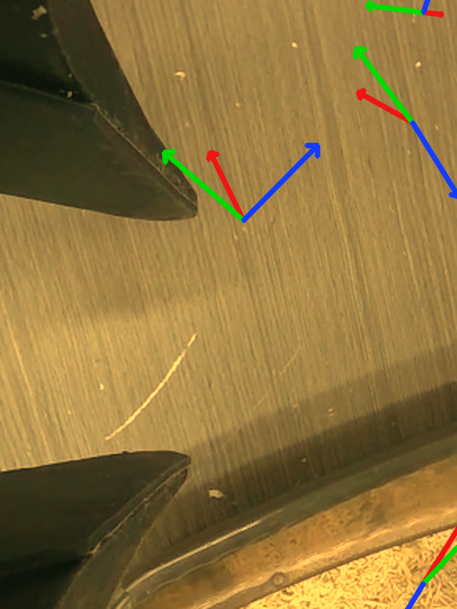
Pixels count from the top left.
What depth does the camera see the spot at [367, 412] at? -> 36.4 centimetres.
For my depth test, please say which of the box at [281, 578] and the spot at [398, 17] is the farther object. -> The spot at [398, 17].
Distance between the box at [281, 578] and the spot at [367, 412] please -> 12.3 centimetres.
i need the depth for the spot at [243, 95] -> 33.9 centimetres.
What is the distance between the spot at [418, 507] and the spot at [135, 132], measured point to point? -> 24.1 centimetres.
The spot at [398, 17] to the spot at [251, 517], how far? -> 28.2 centimetres.
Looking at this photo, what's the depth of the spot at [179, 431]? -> 35.1 centimetres.
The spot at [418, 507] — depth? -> 28.1 centimetres.
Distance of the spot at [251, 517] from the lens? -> 29.7 centimetres.
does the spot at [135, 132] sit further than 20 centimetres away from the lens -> Nope.
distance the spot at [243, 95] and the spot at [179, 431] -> 19.0 centimetres.
